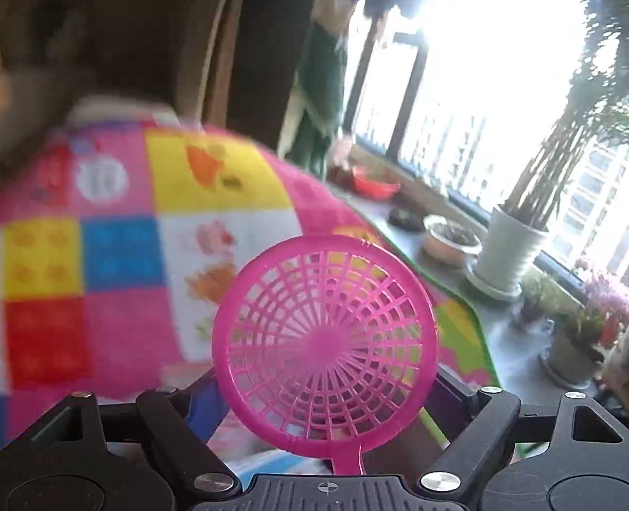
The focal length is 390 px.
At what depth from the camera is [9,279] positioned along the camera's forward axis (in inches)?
12.26

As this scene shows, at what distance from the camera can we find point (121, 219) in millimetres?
422

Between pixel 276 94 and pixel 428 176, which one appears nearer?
pixel 276 94

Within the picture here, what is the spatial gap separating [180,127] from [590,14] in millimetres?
1832

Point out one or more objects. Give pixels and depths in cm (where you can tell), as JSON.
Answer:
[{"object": "colourful play mat", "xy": [120, 257], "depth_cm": 39.7}, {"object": "pink plastic sieve", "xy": [326, 345]}]

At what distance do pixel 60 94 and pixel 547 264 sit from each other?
6.767 feet

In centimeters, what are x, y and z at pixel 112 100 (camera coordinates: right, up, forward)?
(-44.6, 34.7, 72.0)

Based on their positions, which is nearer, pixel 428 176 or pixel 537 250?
pixel 537 250

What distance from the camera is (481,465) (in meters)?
0.06

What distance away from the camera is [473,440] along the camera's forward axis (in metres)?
0.07

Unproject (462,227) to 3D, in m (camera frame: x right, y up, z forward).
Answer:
(0.867, 0.170, 2.141)

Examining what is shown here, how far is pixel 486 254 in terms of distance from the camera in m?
1.68

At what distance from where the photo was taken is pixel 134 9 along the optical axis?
90.6cm

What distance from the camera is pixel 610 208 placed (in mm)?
1323

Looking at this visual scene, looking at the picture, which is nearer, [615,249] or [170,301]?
[170,301]

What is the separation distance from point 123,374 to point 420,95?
2686 millimetres

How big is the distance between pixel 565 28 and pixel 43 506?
2.19 metres

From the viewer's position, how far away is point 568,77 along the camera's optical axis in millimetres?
1338
